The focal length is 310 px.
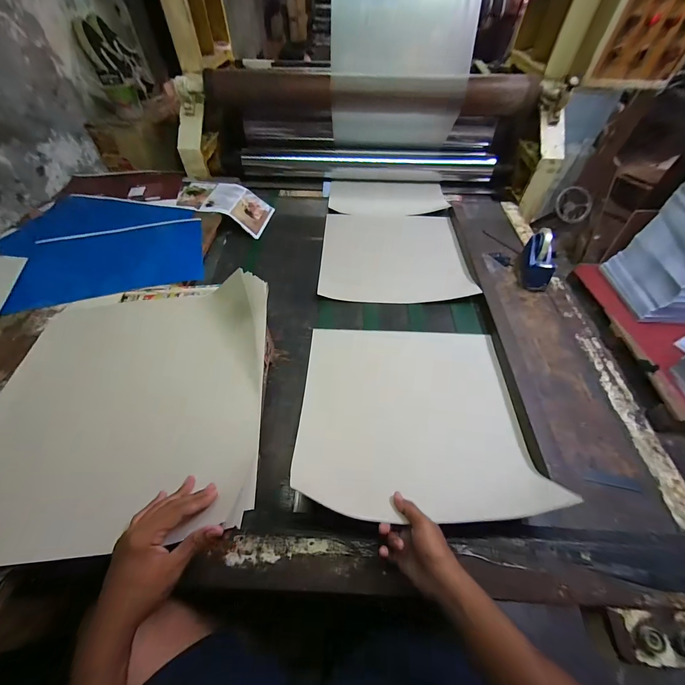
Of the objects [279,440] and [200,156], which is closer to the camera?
[279,440]

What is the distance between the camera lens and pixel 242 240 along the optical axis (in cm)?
102.7

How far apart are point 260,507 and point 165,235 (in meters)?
0.850

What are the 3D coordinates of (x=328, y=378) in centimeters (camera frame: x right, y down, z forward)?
(-3.6, 9.5, 80.3)

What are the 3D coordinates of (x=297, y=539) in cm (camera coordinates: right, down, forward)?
(-7.2, 32.0, 50.1)

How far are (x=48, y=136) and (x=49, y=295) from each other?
644 millimetres

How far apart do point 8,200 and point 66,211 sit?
0.168 meters

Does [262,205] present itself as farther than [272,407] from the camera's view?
Yes

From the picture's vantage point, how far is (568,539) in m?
0.495

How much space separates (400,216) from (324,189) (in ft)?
1.109

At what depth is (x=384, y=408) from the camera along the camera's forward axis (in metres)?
0.772

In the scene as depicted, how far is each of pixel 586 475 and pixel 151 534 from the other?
0.692 metres

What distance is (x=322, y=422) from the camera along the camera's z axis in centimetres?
78.4

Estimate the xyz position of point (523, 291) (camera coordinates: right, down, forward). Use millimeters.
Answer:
(528, -150, 903)

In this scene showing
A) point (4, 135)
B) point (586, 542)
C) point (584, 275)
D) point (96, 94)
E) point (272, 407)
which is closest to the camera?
point (586, 542)

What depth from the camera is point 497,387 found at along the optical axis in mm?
667

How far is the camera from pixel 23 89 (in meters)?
0.960

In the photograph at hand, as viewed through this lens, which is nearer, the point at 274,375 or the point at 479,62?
the point at 274,375

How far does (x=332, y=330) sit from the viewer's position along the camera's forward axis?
80.2 centimetres

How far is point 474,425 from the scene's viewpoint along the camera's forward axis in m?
0.641

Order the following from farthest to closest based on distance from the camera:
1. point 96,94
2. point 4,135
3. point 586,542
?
1. point 96,94
2. point 4,135
3. point 586,542

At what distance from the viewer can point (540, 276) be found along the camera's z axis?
2.851 feet

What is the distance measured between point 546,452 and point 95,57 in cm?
193.8
